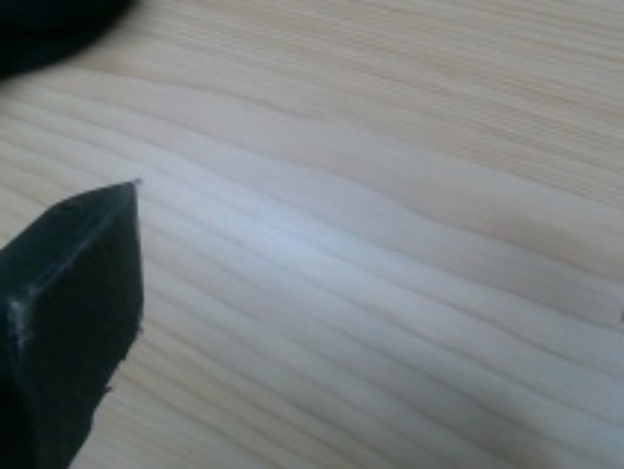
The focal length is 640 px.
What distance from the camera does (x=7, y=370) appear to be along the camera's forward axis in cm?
6.6

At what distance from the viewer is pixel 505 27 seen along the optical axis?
184mm

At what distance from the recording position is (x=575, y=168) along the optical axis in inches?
6.17

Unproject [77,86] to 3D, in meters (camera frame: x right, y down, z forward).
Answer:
(-0.072, -0.045, 0.193)

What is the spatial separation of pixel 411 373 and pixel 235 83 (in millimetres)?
99

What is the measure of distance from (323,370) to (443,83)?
3.43 inches

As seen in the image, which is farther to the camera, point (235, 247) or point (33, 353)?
point (235, 247)

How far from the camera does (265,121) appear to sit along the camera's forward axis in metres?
0.177

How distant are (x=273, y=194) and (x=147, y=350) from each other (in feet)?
0.160

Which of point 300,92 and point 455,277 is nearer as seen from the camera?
point 455,277

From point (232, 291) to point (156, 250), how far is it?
0.078 ft

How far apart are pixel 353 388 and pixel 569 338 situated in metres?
0.047

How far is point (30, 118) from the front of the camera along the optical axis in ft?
0.621

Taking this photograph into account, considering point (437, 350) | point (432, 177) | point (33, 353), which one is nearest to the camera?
point (33, 353)

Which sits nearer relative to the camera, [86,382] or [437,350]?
[86,382]

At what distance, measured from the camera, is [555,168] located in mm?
157

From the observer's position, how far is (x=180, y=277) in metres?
0.156

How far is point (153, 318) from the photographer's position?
0.496 feet

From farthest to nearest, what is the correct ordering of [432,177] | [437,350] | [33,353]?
[432,177]
[437,350]
[33,353]

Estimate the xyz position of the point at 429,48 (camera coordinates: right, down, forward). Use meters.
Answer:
(0.034, -0.055, 0.183)

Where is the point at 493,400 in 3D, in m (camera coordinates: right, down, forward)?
(0.037, 0.034, 0.132)

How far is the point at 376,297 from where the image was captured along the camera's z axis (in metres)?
0.147
